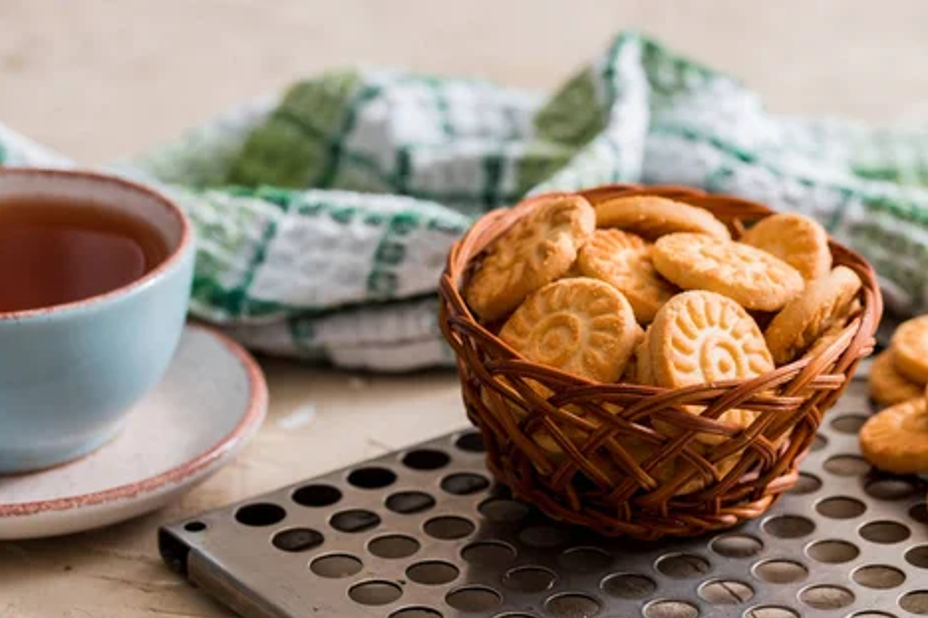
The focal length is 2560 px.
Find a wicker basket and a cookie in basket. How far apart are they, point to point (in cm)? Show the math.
Wicker basket: at (644, 424), depth ≈ 78.4 cm
Cookie in basket: at (726, 271), depth ≈ 81.8 cm
Gap across the image ≈ 5.5 cm
Depth gap = 81.8 - 78.4 = 3.4 cm
Distance = √(gap across the image² + depth gap²) = √(5.5² + 3.4²) = 6.5 cm
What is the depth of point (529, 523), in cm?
85.3
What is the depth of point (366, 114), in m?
1.092
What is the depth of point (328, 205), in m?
0.983
